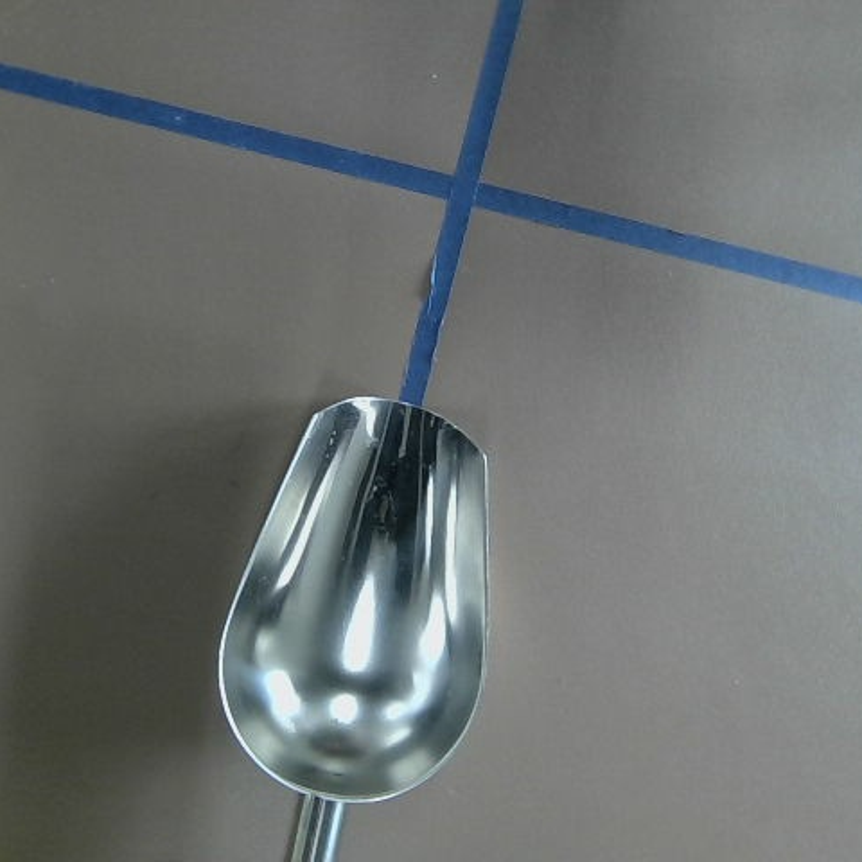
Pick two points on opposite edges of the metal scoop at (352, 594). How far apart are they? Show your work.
Actual size ~ 14.9 cm
Endpoints: (352, 399), (352, 800)
Size in the image = 800 - 399 = 401 px
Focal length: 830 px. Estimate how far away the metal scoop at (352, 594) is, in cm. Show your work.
Depth = focal length * actual size / size in the image = 830 * 14.9 / 401 = 30.8 cm
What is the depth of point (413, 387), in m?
0.343
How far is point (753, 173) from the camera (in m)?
0.342
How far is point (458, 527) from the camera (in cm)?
32.7
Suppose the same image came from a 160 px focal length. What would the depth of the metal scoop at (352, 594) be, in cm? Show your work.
Depth = focal length * actual size / size in the image = 160 * 14.9 / 401 = 5.9 cm
